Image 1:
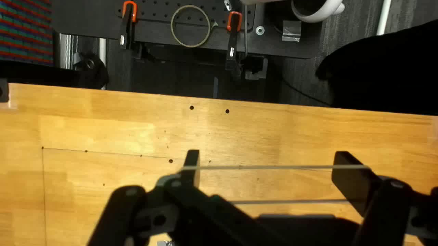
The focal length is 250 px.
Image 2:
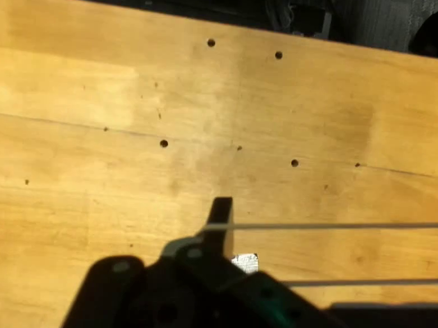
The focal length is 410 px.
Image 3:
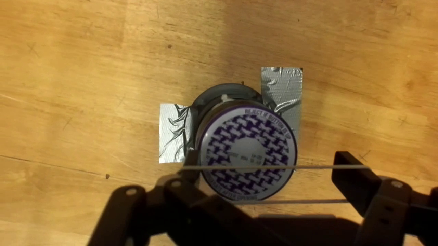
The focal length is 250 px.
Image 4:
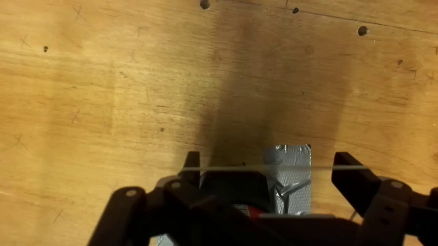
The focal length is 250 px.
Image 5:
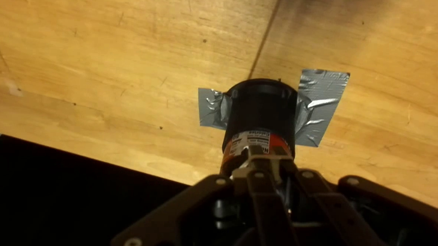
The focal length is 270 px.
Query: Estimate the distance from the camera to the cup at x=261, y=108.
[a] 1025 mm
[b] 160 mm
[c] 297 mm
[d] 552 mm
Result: c
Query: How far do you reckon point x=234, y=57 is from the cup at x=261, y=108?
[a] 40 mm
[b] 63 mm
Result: b
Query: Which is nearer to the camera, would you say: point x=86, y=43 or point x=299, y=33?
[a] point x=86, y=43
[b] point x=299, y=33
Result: b
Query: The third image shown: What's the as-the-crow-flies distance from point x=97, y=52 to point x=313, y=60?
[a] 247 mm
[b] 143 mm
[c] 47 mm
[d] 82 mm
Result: a
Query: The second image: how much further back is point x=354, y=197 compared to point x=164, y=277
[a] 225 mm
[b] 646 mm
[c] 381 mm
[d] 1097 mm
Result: c
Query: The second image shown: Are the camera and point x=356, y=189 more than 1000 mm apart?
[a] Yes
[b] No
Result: b
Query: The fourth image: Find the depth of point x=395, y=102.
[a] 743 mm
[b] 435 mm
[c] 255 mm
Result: c
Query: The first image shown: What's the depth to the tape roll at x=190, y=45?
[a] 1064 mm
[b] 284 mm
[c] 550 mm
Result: c
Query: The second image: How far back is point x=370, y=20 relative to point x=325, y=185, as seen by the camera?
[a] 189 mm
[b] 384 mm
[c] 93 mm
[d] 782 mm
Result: d
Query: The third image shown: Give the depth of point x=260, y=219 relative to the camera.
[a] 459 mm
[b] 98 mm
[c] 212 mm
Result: b
